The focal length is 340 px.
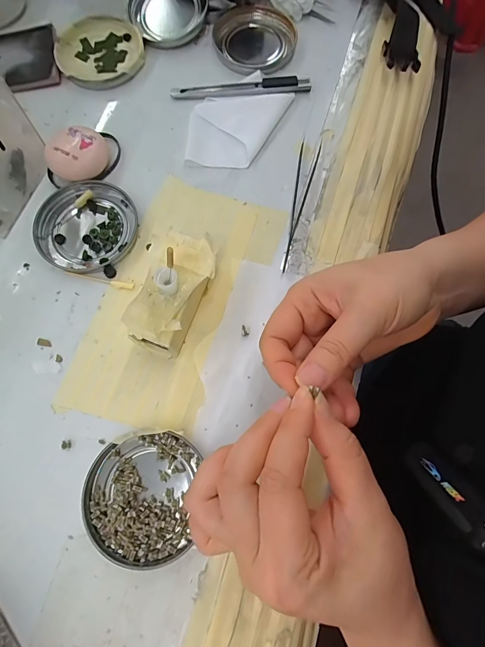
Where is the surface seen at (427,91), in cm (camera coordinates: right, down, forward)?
(17.5, -21.9, 32.5)

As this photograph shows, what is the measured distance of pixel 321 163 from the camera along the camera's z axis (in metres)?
0.299

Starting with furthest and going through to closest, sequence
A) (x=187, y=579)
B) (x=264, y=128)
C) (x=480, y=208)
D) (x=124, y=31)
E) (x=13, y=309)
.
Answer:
1. (x=480, y=208)
2. (x=124, y=31)
3. (x=264, y=128)
4. (x=13, y=309)
5. (x=187, y=579)

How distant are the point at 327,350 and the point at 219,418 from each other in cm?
10.0

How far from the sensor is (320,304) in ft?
0.677

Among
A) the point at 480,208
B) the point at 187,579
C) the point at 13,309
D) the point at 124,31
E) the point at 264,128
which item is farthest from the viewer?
the point at 480,208

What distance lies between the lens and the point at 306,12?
0.339m

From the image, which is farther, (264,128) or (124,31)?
(124,31)

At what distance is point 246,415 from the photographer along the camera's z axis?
0.241 m

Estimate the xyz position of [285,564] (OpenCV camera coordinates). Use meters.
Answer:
(0.017, 0.097, 0.139)

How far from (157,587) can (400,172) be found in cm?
36.0

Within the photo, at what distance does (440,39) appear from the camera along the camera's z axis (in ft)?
1.087

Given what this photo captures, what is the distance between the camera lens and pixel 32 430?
0.238 m

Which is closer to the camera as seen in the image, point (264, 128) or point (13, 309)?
point (13, 309)

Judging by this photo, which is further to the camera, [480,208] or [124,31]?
[480,208]

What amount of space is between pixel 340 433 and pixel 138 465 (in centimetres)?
14.2

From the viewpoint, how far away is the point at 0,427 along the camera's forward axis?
239 mm

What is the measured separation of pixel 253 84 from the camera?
0.316 metres

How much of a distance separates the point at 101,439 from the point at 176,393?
0.059 m

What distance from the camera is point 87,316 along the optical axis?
261 mm

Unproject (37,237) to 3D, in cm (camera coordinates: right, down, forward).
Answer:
(-16.3, -6.8, 27.4)

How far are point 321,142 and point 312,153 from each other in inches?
0.48

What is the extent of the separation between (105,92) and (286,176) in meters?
0.186
